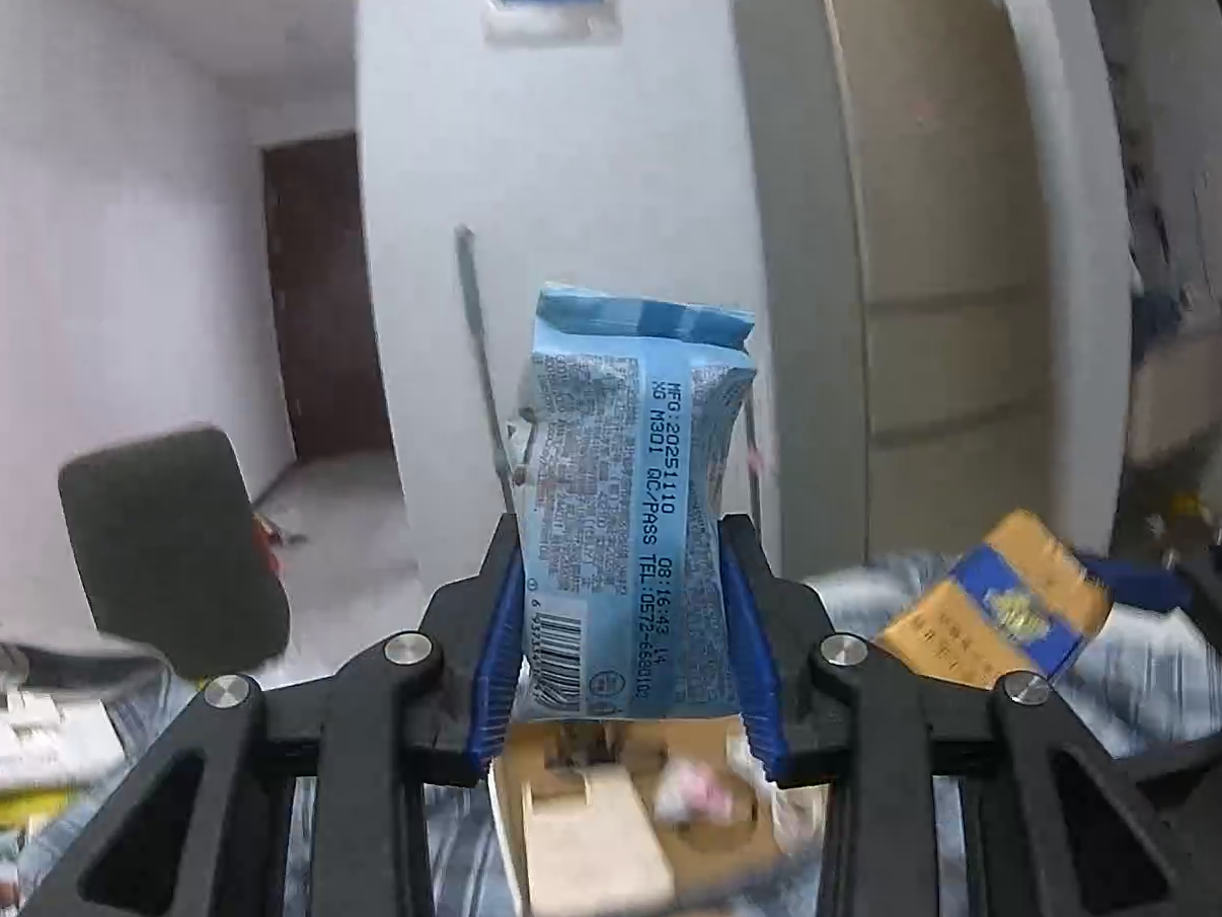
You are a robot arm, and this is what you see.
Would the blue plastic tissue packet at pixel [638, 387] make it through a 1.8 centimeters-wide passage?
no

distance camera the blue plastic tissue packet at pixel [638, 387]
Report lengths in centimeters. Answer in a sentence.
In camera coordinates, the blue plastic tissue packet at pixel [638, 387] has a depth of 10.6 centimeters.

